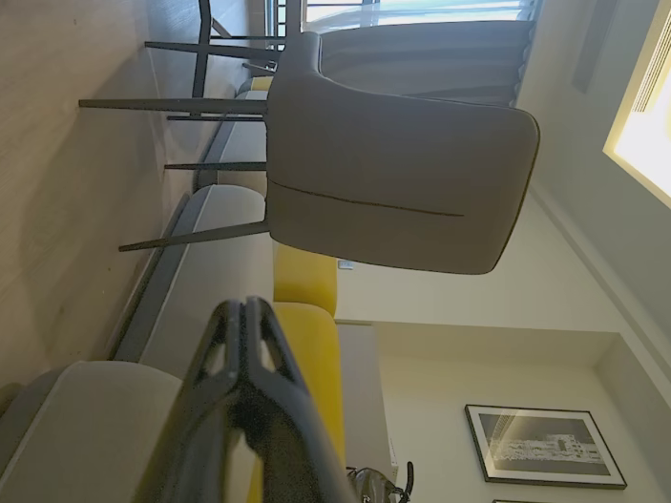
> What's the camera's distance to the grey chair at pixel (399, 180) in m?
Around 1.01 m
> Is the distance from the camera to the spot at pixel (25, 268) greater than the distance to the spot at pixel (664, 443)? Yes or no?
No
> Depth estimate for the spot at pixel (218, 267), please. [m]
Around 1.39 m
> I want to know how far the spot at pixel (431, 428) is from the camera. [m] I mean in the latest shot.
Around 2.65 m
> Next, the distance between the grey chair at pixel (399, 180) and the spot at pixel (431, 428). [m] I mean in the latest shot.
Around 2.02 m
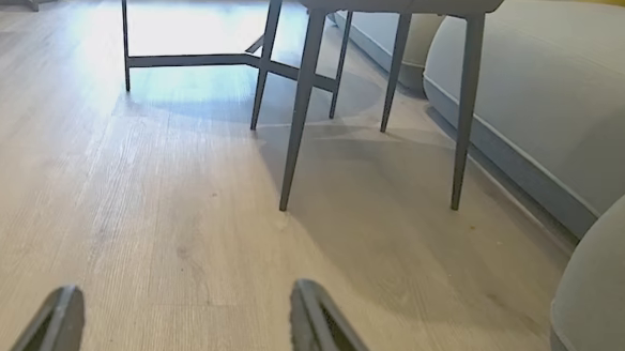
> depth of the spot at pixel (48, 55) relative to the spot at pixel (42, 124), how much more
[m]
Around 0.64 m
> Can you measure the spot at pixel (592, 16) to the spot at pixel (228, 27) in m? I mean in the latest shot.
Around 1.72 m
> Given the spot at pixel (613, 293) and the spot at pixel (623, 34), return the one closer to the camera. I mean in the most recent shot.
The spot at pixel (613, 293)
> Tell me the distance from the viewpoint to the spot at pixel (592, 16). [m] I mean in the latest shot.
Around 1.53 m
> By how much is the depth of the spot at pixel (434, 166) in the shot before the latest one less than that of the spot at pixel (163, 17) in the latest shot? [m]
1.89 m
